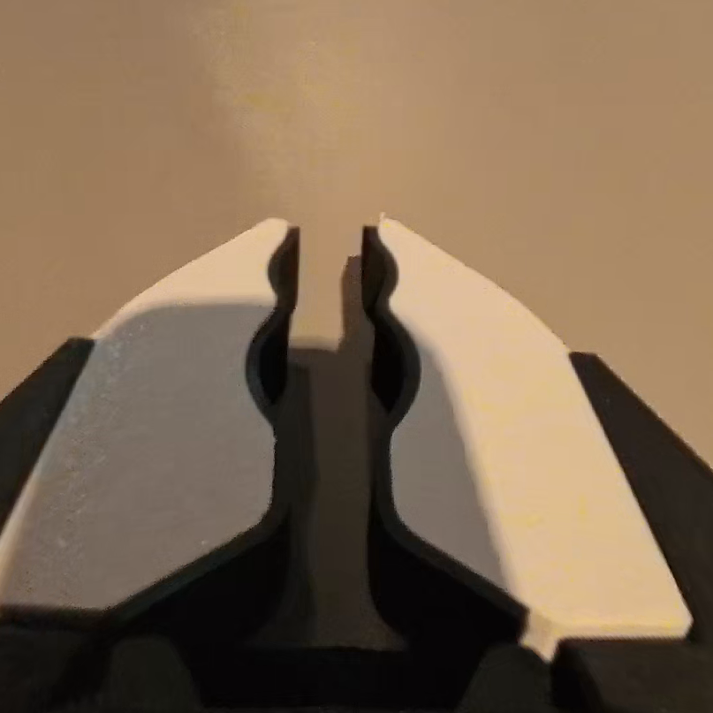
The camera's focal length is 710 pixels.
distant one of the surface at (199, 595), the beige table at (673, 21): the beige table at (673, 21)
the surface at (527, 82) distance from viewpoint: 0.186 metres
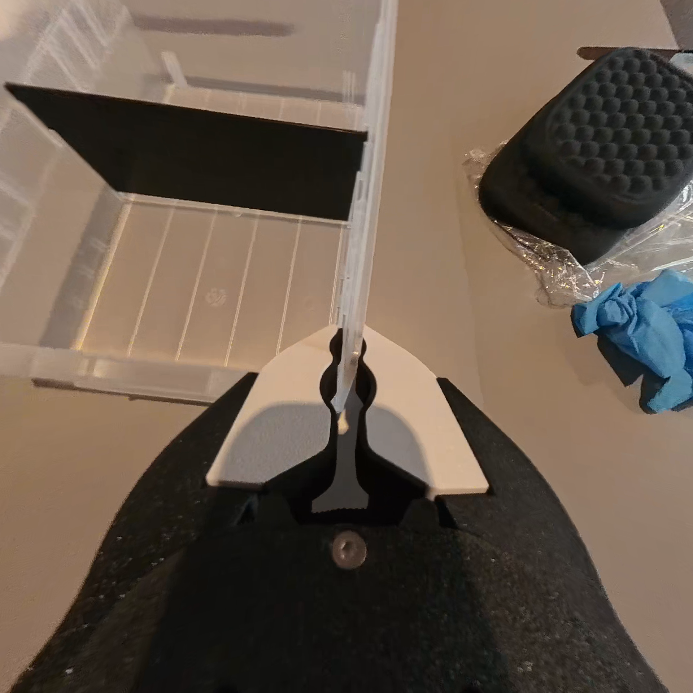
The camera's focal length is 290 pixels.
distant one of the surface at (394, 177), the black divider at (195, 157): the surface at (394, 177)
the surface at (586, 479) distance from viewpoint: 0.200 metres
